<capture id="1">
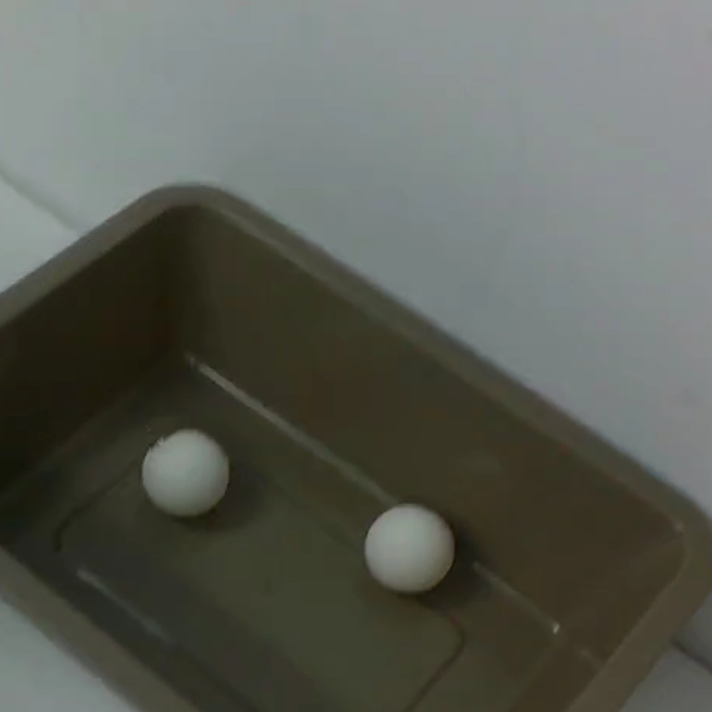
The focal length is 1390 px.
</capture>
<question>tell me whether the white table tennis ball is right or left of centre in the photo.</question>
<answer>Left.</answer>
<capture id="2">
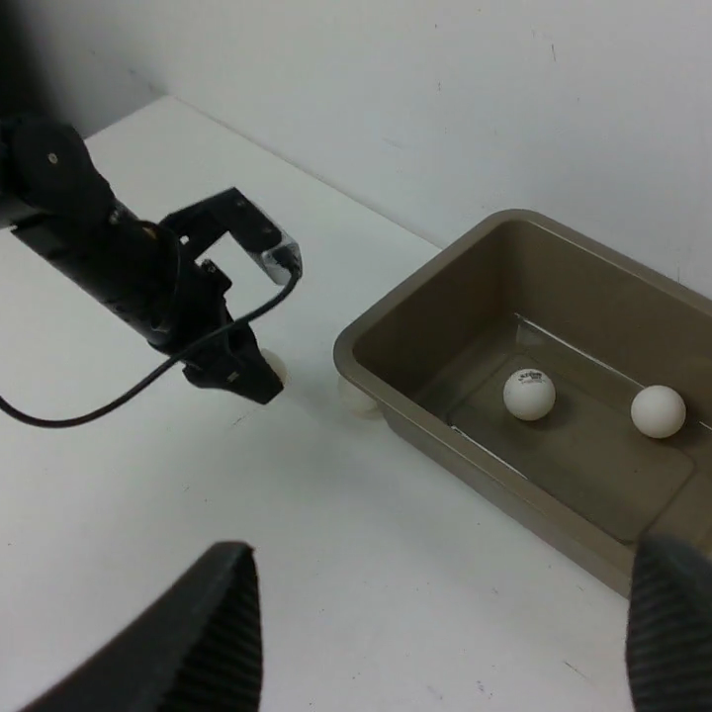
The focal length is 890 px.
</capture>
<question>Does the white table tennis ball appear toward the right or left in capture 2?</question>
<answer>Right.</answer>
